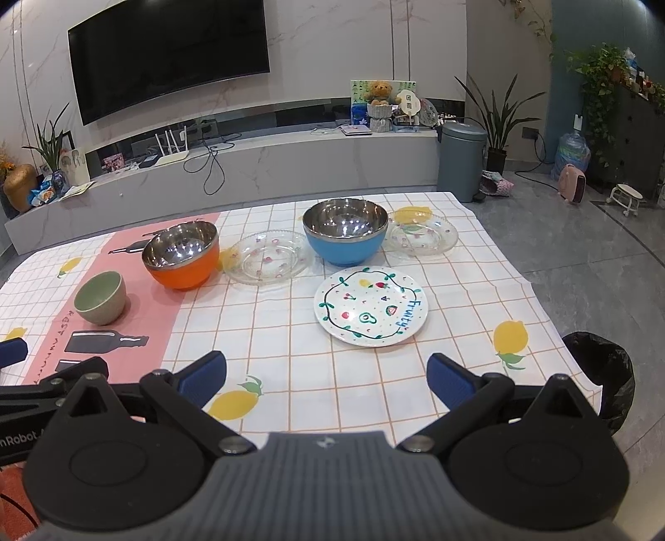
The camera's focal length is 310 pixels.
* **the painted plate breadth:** 15.1cm.
